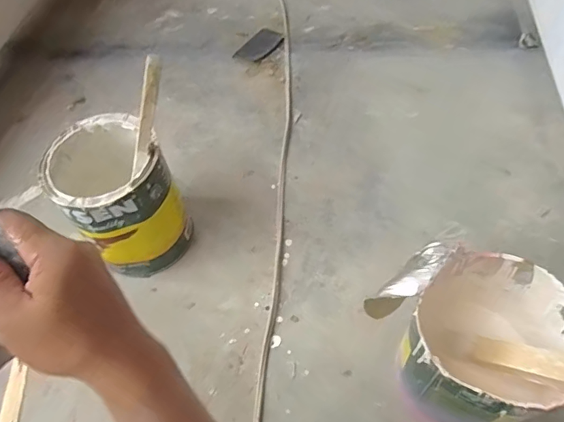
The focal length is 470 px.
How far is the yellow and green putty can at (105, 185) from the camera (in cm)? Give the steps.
Endpoints: (67, 128), (182, 257)
Real size ~ 27.1 cm
Size in pixels = sqrt((182 - 67)**2 + (257 - 128)**2) = 173 px
Depth = focal length * real size / size in pixels = 470 * 27.1 / 173 = 73.6 cm
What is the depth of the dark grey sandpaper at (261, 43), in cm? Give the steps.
Endpoints: (232, 56), (282, 34)
Real size ~ 12.8 cm
Size in pixels = sqrt((282 - 232)**2 + (56 - 34)**2) = 55 px
Depth = focal length * real size / size in pixels = 470 * 12.8 / 55 = 109.4 cm
